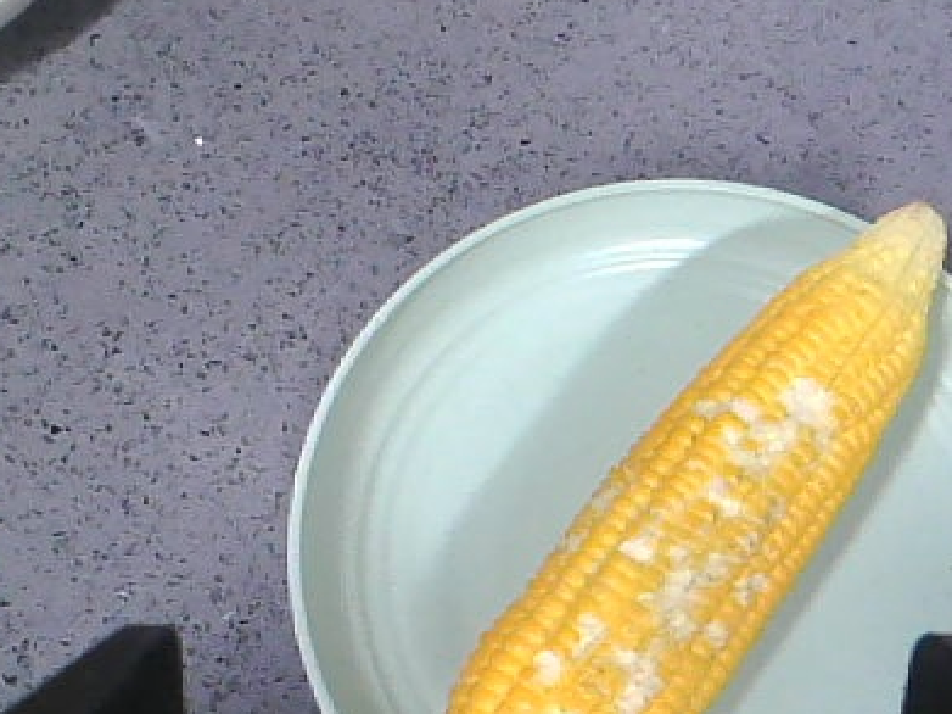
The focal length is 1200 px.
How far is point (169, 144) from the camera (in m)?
0.363
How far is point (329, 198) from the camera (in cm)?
35.6
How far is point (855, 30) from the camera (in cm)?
38.2
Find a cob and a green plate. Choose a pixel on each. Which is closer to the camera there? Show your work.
Cob: at (700, 542), depth ≈ 25.7 cm
Green plate: at (483, 410), depth ≈ 31.7 cm
Depths: 25.7 < 31.7
Closer: cob
